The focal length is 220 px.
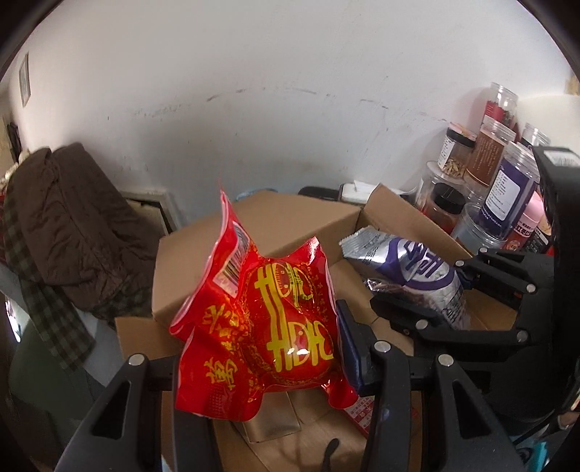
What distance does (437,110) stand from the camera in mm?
272

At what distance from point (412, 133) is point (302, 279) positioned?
1.244ft

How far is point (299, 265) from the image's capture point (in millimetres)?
117

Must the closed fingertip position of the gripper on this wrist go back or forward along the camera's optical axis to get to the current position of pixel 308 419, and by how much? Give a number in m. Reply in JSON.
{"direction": "forward", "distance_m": 0.036}

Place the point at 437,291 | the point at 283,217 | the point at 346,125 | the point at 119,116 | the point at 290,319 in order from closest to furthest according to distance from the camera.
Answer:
1. the point at 290,319
2. the point at 437,291
3. the point at 283,217
4. the point at 346,125
5. the point at 119,116

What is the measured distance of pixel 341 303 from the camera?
0.355 ft

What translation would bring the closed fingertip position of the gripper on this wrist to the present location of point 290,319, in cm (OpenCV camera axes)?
(0.1, -0.5, -4.3)

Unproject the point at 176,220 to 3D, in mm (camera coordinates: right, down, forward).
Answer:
(-389, -85, 694)

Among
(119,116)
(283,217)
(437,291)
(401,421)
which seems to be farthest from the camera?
(119,116)

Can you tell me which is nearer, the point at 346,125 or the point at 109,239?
the point at 346,125

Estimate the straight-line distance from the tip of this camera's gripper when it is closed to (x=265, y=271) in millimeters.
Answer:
40

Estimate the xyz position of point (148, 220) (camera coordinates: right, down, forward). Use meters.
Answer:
(-0.504, -0.089, 0.677)

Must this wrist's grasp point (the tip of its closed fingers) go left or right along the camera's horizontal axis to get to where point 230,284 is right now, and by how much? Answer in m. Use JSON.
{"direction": "left", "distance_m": 0.023}

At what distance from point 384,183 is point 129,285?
2.283 ft

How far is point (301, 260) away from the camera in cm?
12.7

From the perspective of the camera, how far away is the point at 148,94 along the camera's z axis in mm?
376

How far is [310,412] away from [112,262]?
591 millimetres

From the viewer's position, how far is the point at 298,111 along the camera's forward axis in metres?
0.363

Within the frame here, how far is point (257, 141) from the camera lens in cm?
42.9

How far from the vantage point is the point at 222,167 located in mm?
502

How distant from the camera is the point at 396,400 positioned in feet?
0.152

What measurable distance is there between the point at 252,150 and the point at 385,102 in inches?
11.43

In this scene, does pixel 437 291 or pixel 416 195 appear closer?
pixel 437 291

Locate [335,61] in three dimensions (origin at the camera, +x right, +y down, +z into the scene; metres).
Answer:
(0.077, -0.309, 0.273)

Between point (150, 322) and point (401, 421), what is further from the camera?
point (150, 322)

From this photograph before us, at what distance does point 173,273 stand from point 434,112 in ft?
1.516

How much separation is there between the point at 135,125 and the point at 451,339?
746 mm
